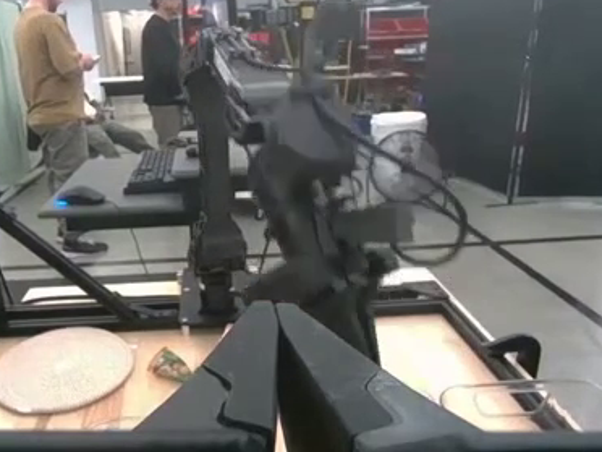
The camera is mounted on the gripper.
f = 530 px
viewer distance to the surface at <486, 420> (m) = 0.6
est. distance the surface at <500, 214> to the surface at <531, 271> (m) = 0.9
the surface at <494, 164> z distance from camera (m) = 4.1
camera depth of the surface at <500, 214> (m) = 3.9
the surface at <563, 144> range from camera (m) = 3.9
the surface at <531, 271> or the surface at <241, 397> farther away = surface at <531, 271>
